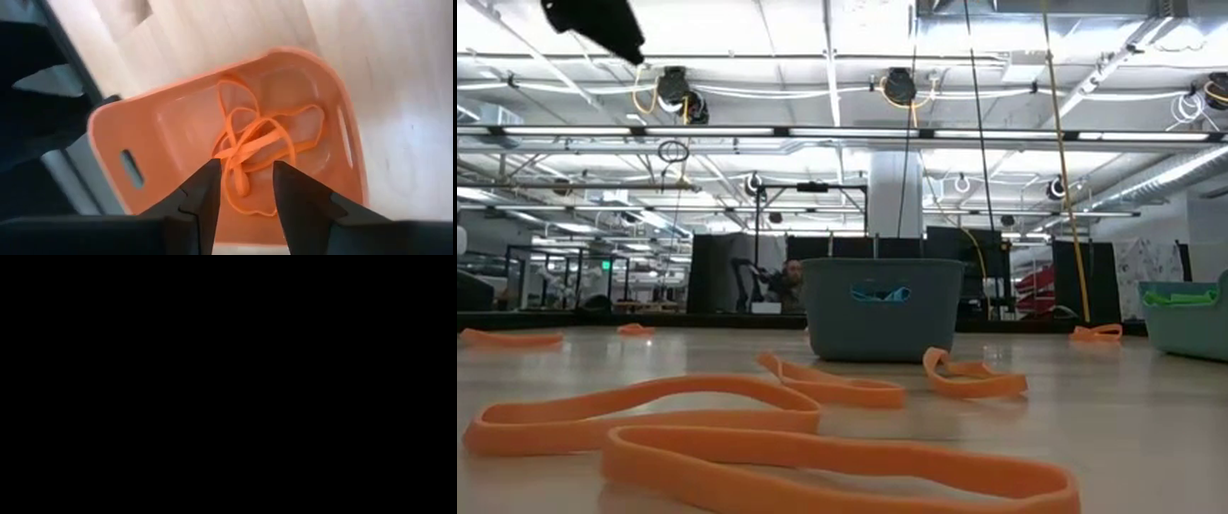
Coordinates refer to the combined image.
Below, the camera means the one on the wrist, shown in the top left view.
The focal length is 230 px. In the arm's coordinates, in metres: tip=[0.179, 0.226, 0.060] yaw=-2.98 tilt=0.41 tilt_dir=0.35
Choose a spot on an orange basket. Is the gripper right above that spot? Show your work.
Orange basket: at (178, 134)
Spot straight below the gripper: (272, 129)
Error right in the image ≈ -0.082 m
Error up in the image ≈ -0.025 m
Image right, in the arm's axes = (cos(yaw), sin(yaw)) = (cos(-2.98), sin(-2.98)) = (-0.987, -0.161)
Image up, in the arm's axes = (-sin(yaw), cos(yaw)) = (0.161, -0.987)
Move = error right · image right + error up · image up = -0.082 · (-0.987, -0.161) + (-0.025) · (0.161, -0.987) = (0.077, 0.038) m
Target = tip + move = (0.179, 0.226) + (0.077, 0.038) = (0.256, 0.264) m
Distance to move = √(0.077² + 0.038²) = 0.086 m
Lined up (within 0.02 m)? 0.086 ≥ 0.02, so no
